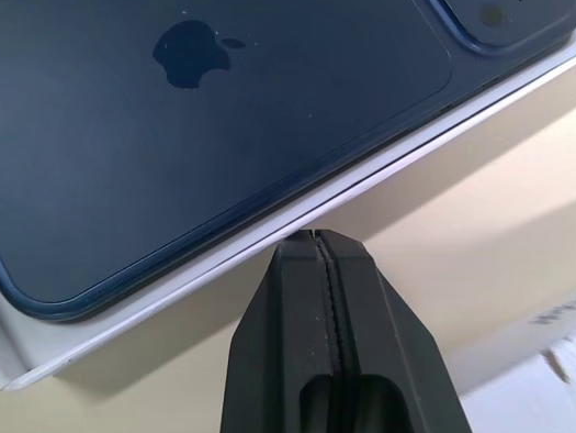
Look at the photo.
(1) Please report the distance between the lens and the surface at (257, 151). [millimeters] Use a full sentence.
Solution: The surface at (257, 151) has a depth from the camera of 99mm.
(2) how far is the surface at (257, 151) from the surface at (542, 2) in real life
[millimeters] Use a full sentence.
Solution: The 3D distance between the surface at (542, 2) and the surface at (257, 151) comes to 86mm.
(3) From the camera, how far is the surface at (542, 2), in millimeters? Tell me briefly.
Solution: The surface at (542, 2) appears at a camera distance of 114mm.
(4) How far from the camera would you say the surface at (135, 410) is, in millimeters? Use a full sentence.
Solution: Judging by eye, the surface at (135, 410) is 103mm from the camera.
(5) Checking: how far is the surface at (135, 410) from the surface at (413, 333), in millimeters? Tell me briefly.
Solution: Straight-line distance, the surface at (135, 410) to the surface at (413, 333): 73mm.
